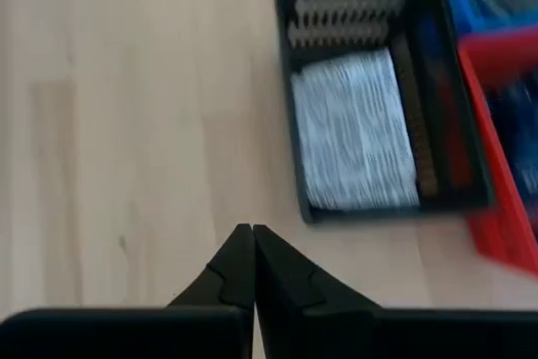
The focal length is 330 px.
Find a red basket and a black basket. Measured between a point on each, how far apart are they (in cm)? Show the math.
Red basket: pixel (498, 55), depth ≈ 21.5 cm
Black basket: pixel (455, 188), depth ≈ 20.5 cm
Offset in the image plane ≈ 9.4 cm
Depth offset = 21.5 - 20.5 = 1.0 cm
Distance = √(offset in the image plane² + depth offset²) = √(9.4² + 1.0²) = 9.5 cm
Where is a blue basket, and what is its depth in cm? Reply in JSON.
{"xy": [473, 22], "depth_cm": 20.3}
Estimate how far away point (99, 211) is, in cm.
23.2
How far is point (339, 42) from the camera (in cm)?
25.2
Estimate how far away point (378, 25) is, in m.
0.238
